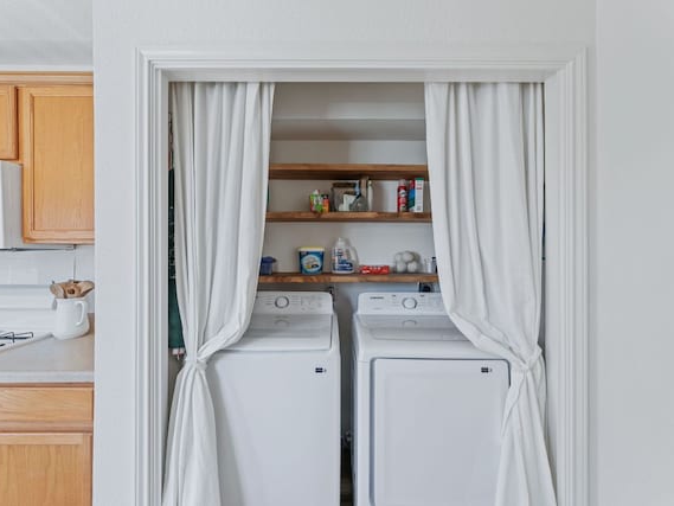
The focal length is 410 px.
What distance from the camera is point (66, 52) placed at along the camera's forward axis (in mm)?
2153

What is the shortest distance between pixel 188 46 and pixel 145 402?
1226mm

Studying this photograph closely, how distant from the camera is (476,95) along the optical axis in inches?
62.9

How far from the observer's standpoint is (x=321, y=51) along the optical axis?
139cm

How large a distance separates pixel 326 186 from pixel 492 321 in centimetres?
126

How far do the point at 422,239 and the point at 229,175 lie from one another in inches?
51.6

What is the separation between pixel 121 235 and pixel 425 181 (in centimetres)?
159

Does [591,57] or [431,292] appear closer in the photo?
[591,57]

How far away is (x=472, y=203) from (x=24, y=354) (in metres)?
2.10

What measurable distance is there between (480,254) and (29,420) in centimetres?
195

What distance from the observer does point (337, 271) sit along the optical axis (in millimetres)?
2321

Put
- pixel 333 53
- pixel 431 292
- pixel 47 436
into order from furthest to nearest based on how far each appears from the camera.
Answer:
pixel 431 292, pixel 47 436, pixel 333 53

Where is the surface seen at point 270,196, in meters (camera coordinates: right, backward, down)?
(-0.40, -2.43, -0.34)

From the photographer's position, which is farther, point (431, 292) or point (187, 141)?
point (431, 292)

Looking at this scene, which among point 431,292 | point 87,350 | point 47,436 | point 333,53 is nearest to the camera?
point 333,53

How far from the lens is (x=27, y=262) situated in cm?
241

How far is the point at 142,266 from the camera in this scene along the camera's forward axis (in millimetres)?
1390

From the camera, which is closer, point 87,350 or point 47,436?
point 47,436

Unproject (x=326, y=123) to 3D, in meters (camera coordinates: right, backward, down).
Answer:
(-0.05, -2.03, -0.64)

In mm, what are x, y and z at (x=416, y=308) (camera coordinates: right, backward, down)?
(440, -2276, 310)

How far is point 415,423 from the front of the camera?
5.19 feet

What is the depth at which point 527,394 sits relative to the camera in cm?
152

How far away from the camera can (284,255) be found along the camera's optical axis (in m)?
2.45
